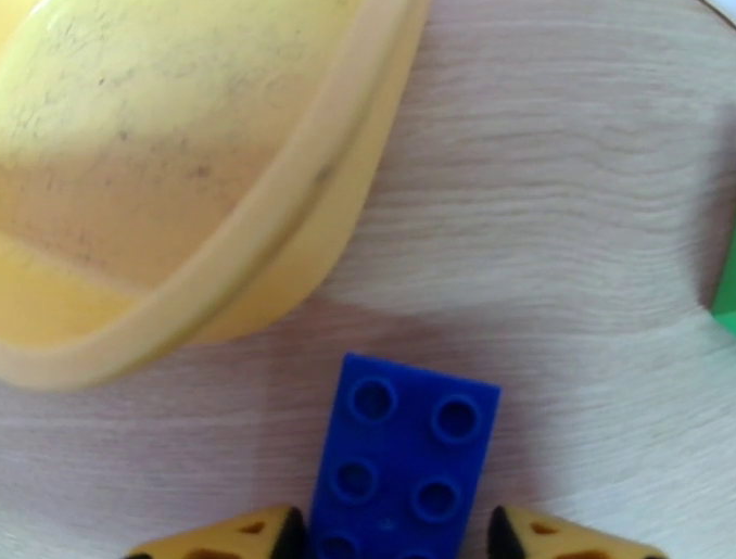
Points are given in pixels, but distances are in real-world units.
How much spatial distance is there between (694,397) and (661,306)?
0.027m

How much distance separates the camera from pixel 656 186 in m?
0.104

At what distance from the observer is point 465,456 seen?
0.077 meters

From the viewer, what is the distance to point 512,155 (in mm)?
111

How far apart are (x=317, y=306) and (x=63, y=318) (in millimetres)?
61

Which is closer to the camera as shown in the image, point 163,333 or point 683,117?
point 163,333

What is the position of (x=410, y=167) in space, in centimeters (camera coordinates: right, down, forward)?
(1.1, -2.8, 11.3)

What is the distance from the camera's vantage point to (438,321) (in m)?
0.106

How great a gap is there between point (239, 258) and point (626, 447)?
0.101 m

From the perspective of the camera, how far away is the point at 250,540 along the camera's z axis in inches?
2.81

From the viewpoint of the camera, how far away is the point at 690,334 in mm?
96

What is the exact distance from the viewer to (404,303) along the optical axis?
10.7 cm

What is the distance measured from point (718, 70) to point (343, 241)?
143 mm

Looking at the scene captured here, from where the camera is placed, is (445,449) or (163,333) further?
(445,449)

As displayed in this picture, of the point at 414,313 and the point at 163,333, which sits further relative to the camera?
the point at 414,313

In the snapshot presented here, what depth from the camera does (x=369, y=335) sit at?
10.7cm

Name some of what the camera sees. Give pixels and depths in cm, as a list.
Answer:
- blue brick [406,472]: 7.8 cm
- yellow bin [151,157]: 12.2 cm

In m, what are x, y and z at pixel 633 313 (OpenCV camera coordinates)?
(0.066, 0.008, 0.099)
